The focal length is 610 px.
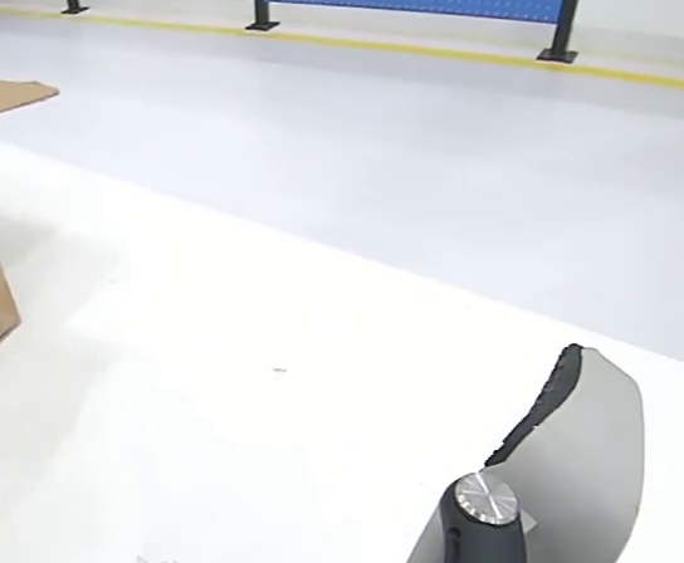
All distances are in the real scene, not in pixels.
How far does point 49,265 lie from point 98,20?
11.315 ft

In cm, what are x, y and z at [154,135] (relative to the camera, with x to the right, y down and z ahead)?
(-72.3, -53.7, 221.3)

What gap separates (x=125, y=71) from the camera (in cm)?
275.1

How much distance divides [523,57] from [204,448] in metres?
2.71

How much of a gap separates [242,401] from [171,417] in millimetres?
49

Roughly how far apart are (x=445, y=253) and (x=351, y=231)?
0.861 ft

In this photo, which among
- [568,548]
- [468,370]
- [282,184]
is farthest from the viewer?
[282,184]

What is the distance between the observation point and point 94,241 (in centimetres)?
53.2

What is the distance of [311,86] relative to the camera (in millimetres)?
2560

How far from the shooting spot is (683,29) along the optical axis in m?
2.56

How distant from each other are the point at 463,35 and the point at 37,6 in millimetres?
2699

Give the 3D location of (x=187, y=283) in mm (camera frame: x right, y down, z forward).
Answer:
(-133, 5, 491)

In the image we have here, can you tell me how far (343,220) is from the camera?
1781 mm

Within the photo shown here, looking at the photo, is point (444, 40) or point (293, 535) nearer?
point (293, 535)

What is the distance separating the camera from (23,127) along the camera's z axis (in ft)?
7.45

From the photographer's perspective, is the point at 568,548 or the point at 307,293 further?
the point at 307,293

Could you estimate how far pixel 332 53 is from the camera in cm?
284.1

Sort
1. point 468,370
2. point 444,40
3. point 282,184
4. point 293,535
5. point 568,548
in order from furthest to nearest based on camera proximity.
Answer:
1. point 444,40
2. point 282,184
3. point 468,370
4. point 293,535
5. point 568,548

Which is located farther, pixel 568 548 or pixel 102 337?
pixel 102 337

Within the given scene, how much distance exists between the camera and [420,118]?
7.568 feet

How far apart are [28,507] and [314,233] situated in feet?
4.69

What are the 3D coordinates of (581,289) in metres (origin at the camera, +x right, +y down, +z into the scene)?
(0.548, 0.031, 1.569)

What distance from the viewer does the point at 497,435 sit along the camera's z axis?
1.290 feet
